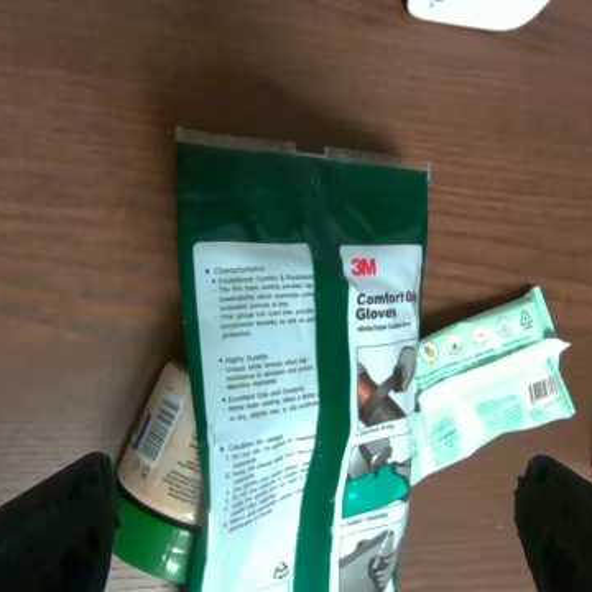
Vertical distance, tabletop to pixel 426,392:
26 mm
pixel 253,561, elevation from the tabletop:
66 mm
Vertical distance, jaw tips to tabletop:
205 mm
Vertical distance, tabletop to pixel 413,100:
0 mm
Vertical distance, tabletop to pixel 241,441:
81 mm
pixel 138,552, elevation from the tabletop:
58 mm
